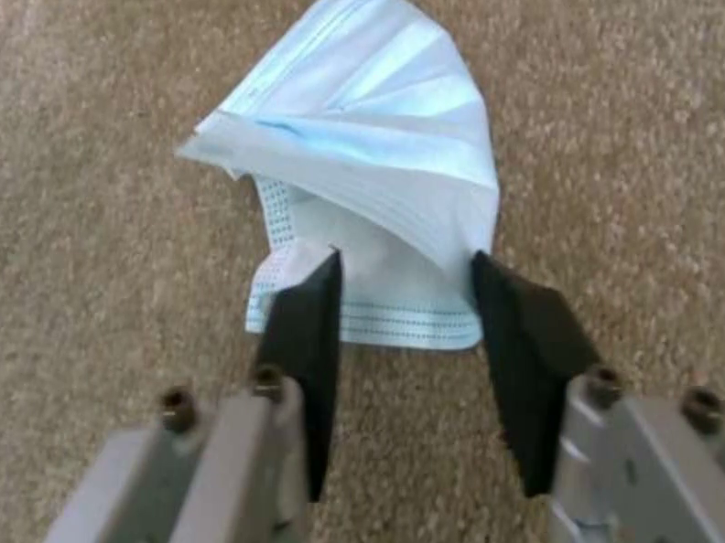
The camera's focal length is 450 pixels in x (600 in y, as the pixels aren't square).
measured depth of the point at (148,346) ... 0.17m
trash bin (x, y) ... not in view
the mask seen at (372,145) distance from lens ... 0.15m
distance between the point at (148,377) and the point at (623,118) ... 0.19m
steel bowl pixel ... steel bowl not found
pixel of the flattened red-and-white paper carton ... no flattened red-and-white paper carton visible
